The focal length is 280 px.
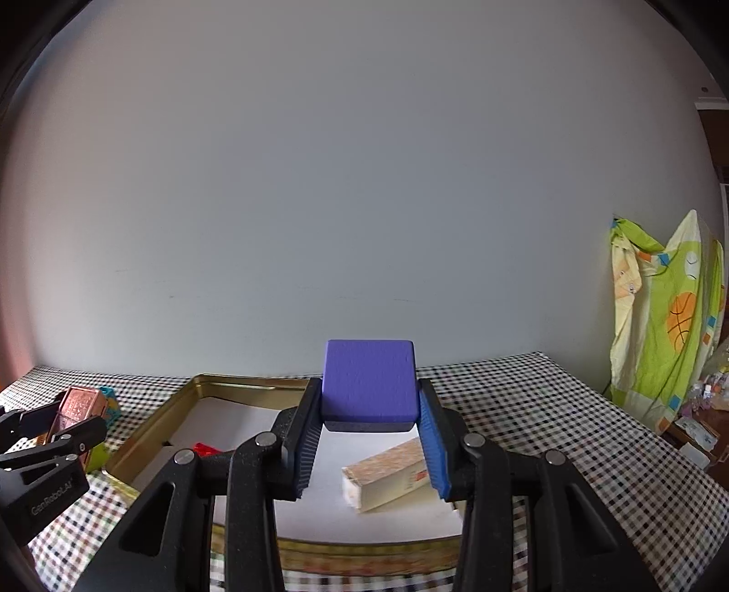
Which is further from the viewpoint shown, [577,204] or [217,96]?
[577,204]

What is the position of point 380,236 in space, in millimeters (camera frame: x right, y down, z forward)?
(18, -106, 374)

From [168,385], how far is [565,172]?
78.7 centimetres

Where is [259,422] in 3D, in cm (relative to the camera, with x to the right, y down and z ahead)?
(-12.0, 12.1, 28.0)

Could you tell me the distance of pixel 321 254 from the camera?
1.209ft

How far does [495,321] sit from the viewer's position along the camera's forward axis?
43.7cm

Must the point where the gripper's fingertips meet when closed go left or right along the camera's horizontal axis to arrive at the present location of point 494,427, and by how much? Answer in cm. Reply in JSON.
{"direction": "right", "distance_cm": 14.2}

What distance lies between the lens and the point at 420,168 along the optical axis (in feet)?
1.163

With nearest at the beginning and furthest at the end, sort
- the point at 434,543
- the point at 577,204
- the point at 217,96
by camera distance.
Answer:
the point at 434,543 → the point at 217,96 → the point at 577,204

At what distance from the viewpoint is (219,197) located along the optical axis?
1.063 ft

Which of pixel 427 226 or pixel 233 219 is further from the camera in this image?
pixel 427 226

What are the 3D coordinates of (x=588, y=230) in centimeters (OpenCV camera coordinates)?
(46.1, -17.4, 42.8)

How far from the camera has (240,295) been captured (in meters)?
0.365

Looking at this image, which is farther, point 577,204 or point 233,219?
point 577,204

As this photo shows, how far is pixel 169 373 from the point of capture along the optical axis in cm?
37.3

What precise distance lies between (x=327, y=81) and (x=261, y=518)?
45.2 cm

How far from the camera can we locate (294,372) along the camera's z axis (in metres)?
0.405

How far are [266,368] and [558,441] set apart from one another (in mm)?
402

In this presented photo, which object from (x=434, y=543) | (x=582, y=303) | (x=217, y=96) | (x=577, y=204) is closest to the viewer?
(x=434, y=543)

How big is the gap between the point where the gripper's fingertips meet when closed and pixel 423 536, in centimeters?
13.0

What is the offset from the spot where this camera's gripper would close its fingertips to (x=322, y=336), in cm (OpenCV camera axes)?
(-6.5, -0.4, 26.9)

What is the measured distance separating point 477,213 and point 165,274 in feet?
1.582

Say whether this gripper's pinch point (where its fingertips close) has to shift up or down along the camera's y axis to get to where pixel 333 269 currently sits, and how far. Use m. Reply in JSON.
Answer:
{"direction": "up", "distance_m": 0.096}

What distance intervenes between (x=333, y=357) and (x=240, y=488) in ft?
0.227

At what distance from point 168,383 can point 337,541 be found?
1.173ft

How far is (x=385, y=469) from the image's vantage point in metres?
0.176

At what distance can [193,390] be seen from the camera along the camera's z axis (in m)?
0.281
